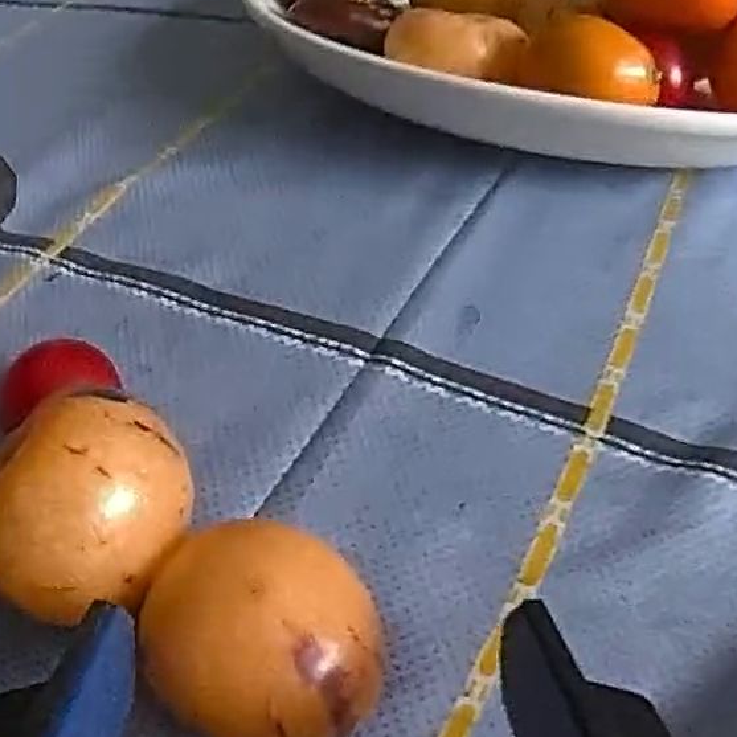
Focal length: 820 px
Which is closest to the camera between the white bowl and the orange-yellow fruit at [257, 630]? The orange-yellow fruit.
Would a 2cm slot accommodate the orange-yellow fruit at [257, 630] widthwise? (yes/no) No.
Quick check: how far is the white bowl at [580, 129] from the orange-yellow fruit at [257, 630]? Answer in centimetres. 15.4cm.
